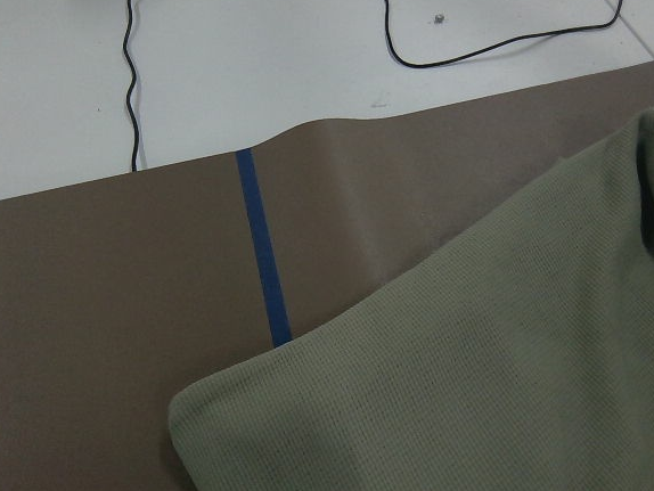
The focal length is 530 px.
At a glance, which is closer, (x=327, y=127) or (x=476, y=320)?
(x=476, y=320)

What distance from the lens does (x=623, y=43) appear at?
53.7 centimetres

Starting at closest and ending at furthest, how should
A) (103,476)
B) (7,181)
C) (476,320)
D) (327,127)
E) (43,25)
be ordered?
(103,476) → (476,320) → (327,127) → (7,181) → (43,25)

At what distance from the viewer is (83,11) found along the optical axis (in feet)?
1.923

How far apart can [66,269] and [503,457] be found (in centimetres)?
25.1

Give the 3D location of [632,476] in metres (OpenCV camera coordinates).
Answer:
(0.135, 0.102, 0.230)

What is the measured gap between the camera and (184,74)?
0.533 meters

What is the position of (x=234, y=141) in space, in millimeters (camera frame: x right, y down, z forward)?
(-85, -95, 489)

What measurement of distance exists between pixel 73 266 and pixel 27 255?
30mm

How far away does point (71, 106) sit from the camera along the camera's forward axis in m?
0.516

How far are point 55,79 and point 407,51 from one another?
1.168 ft

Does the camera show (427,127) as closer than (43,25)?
Yes

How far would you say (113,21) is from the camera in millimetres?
576

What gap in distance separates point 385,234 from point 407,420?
10.5cm

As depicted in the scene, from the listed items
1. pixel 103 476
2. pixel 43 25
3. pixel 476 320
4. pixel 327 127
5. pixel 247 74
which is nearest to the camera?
pixel 103 476

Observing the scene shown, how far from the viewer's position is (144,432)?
9.98 inches

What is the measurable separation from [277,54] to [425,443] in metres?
0.427

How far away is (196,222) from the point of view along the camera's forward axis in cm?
31.4

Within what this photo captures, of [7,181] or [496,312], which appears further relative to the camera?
[7,181]

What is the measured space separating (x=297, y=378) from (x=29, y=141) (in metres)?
0.391

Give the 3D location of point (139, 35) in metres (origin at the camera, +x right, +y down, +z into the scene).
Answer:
(-0.198, -0.222, 0.564)

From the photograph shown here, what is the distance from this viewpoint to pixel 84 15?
1.912 ft

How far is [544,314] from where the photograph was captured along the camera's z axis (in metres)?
0.273
